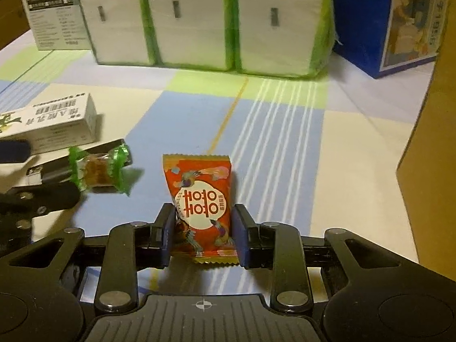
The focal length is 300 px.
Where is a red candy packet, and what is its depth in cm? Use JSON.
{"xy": [198, 181], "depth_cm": 14.4}
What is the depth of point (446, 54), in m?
0.113
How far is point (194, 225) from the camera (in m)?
0.135
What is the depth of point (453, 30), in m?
0.103
